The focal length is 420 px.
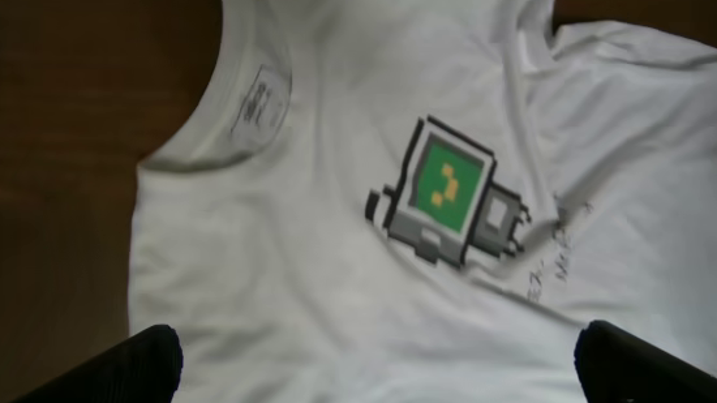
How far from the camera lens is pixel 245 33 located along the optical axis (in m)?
0.313

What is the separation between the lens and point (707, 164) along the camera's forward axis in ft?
1.452

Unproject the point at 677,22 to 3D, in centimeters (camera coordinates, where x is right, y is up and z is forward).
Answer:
(34.6, 19.4, 43.5)

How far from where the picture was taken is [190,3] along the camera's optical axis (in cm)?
30.3

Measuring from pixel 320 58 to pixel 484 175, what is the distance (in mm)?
169

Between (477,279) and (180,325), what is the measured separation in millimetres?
234

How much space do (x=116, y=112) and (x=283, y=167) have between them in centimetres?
11.5

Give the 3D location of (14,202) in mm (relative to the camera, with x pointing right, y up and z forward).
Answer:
(-215, -1, 274)

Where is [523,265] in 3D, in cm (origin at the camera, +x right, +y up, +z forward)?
(14.8, -5.7, 37.2)

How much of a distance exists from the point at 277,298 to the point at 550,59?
324 mm

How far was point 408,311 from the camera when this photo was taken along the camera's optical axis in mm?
342

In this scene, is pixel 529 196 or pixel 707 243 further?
pixel 707 243

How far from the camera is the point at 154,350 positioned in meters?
0.088

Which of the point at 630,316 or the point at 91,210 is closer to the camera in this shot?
the point at 91,210

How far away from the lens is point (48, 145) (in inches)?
10.98

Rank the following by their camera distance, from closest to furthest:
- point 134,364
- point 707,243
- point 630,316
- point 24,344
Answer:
point 134,364 → point 24,344 → point 630,316 → point 707,243

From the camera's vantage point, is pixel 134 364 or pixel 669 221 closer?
pixel 134 364

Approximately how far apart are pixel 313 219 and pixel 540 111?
9.06 inches

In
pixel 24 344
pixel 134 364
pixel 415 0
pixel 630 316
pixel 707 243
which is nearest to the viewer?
pixel 134 364

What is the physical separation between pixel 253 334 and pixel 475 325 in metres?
0.182

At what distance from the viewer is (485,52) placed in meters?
0.366

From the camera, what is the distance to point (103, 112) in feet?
0.944

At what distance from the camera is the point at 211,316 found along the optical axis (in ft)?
0.995
